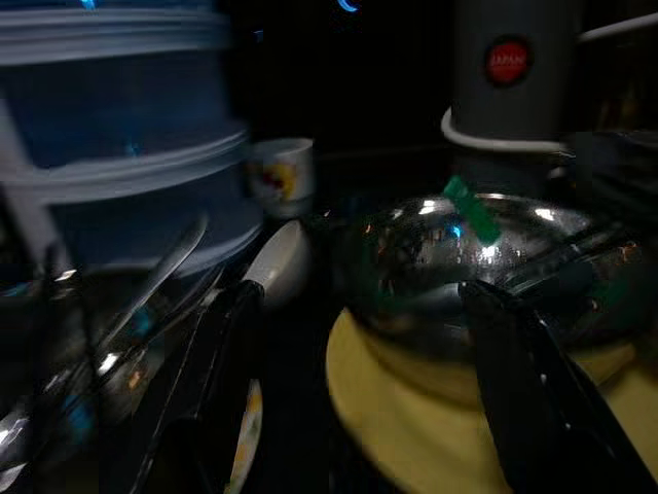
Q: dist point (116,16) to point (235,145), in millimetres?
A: It's about 134 mm.
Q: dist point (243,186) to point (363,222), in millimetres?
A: It's about 247 mm.
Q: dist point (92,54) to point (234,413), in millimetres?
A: It's about 322 mm.
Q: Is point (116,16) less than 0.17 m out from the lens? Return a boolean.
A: False
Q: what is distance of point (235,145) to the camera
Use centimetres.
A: It's about 39.6 cm away.
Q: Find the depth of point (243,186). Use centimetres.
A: I'd estimate 48.3 cm.
